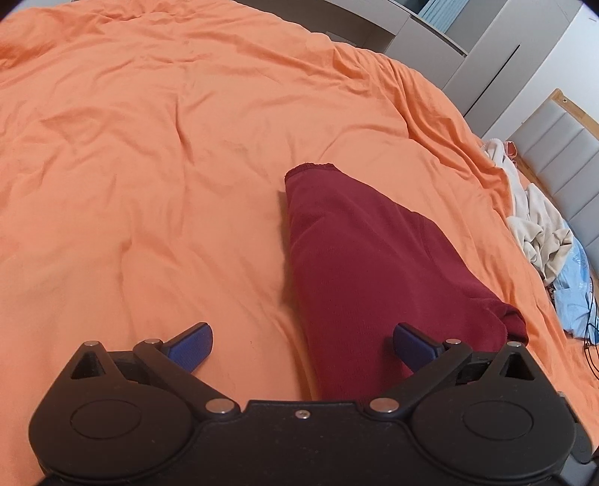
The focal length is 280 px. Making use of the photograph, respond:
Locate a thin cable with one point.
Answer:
(586, 337)

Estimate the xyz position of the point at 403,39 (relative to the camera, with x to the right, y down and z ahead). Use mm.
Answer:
(609, -1319, 1226)

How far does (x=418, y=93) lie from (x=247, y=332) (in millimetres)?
851

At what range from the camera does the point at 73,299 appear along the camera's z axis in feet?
0.37

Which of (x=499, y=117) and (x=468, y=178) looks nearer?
(x=468, y=178)

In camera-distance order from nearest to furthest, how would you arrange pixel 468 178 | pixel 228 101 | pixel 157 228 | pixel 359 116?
pixel 157 228, pixel 228 101, pixel 359 116, pixel 468 178

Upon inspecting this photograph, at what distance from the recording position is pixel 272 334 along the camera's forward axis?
0.20 metres

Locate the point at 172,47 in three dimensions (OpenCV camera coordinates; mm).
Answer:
(-320, -516, 485)

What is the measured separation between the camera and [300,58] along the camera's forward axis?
0.64 metres

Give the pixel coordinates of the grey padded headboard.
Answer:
[562,157]

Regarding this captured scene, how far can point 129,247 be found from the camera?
196mm

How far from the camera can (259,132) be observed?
1.286 ft

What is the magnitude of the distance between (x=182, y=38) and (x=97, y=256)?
2.444ft

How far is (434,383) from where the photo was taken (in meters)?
0.07

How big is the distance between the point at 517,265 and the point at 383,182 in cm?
35.9

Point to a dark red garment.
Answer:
(374, 269)

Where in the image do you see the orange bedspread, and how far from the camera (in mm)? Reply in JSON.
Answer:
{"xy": [150, 168], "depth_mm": 273}

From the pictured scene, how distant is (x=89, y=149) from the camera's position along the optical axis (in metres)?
0.24

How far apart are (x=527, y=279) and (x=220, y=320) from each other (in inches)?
24.57

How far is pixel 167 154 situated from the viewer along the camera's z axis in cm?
29.4

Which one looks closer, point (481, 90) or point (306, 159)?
point (306, 159)
